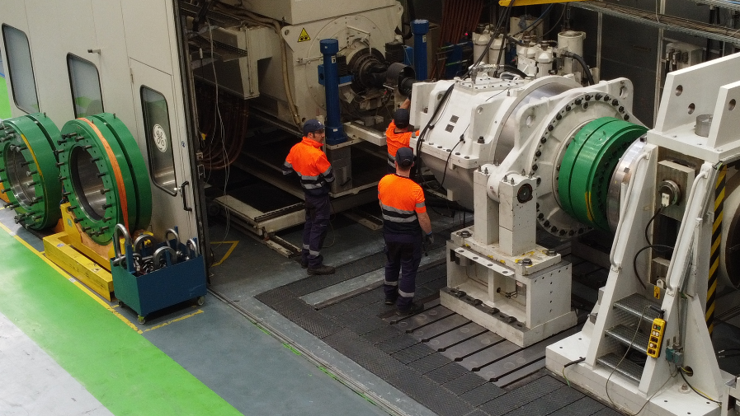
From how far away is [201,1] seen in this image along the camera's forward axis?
1129 cm

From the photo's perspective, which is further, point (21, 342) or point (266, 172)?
point (266, 172)

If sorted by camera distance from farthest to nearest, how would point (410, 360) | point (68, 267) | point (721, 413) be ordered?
point (68, 267) → point (410, 360) → point (721, 413)

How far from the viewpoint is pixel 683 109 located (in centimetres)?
726

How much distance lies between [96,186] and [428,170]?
11.1ft

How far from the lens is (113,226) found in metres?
9.82

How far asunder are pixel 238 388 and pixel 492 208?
2.37 meters

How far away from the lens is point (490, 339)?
28.5 feet

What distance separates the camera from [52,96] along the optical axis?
38.0 feet

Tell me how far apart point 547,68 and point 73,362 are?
4.64 meters

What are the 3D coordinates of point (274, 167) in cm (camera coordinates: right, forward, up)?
(-98, 1161, 41)

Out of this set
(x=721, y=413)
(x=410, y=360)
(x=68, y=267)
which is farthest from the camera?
(x=68, y=267)

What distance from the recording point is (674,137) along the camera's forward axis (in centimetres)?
715

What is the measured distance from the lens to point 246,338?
351 inches

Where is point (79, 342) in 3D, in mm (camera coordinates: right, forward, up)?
(-2299, 9004, -1070)

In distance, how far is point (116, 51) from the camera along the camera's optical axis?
10.0 meters

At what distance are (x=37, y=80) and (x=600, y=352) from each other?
6.82 m

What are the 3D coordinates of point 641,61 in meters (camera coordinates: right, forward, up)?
(2.66, 10.93, 1.43)

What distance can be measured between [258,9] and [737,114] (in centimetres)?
520

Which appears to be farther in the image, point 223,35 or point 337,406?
point 223,35

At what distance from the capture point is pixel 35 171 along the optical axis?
414 inches

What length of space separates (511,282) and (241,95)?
355 cm
